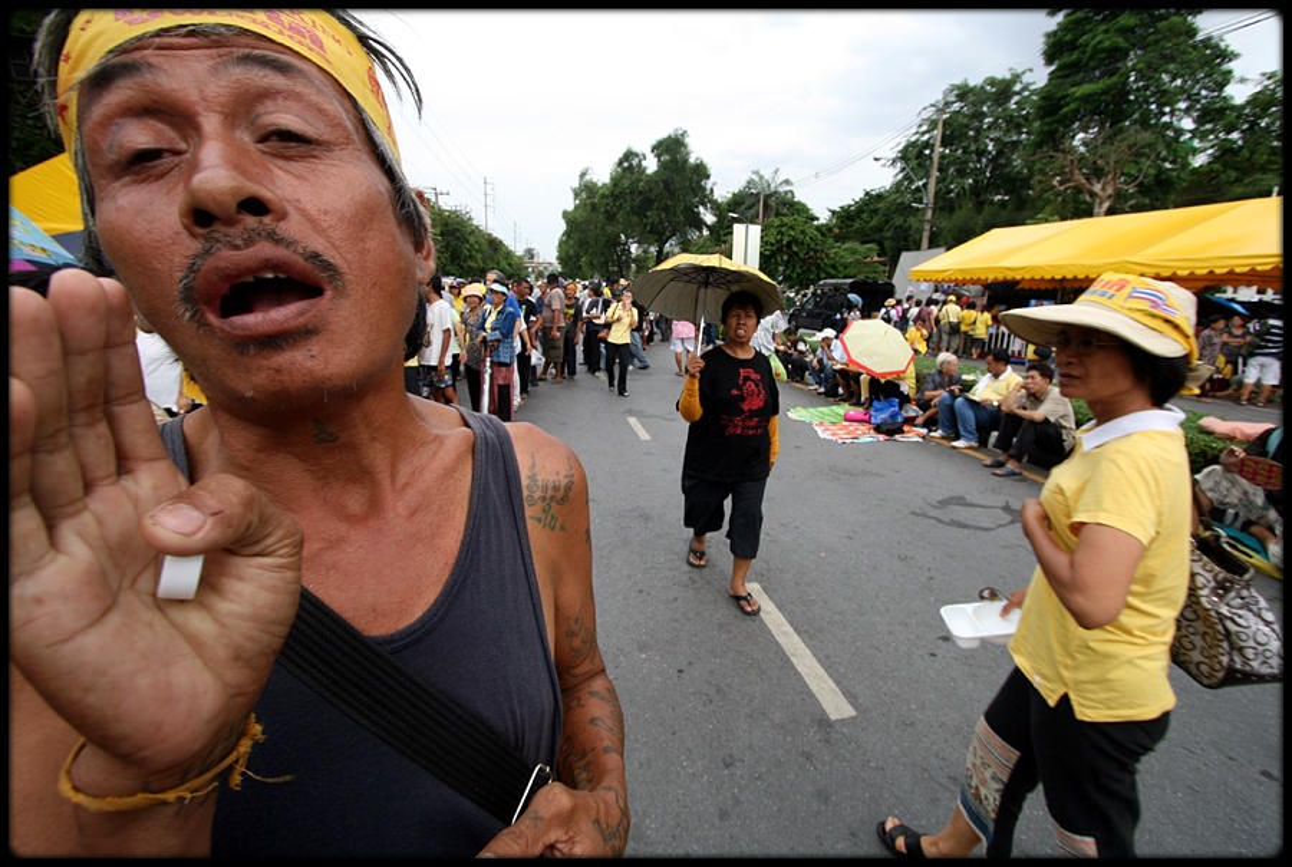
Let me know the depth of the dark tank top. Answer: 52.3 cm.
What is the true 3D distance from the spot at pixel (x=264, y=342) to the dark tank top near (x=447, y=656)? Answer: About 26.9 cm.
What's the camera's distance to the spot at pixel (x=264, y=342)? Answer: The depth is 44.6 cm.
I'm trying to figure out if the spot at pixel (x=452, y=560) or the spot at pixel (x=1153, y=470) is closer to the camera. Which? Answer: The nearer one is the spot at pixel (x=452, y=560).
Straight-line distance, the spot at pixel (x=452, y=560) to the spot at pixel (x=1153, y=470)? Answer: ~75.2 cm
